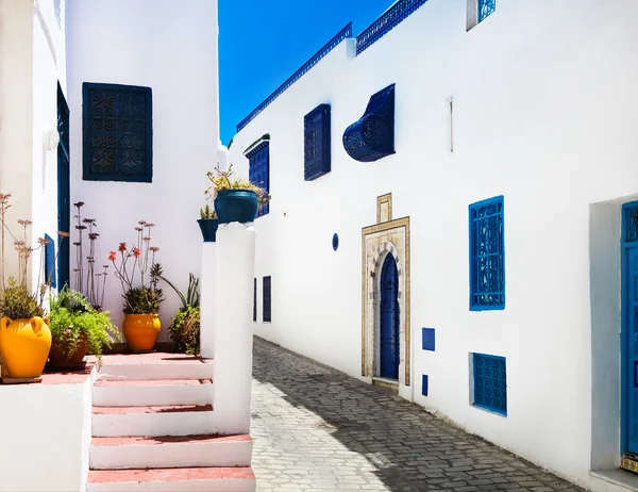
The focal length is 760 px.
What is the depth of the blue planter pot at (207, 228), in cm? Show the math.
Endpoints: (207, 218), (207, 242)
Actual span ≈ 23.7 cm
Span in the image = 242 - 218 = 24 px
Depth = focal length * actual span / span in the image = 760 * 23.7 / 24 = 750.5 cm
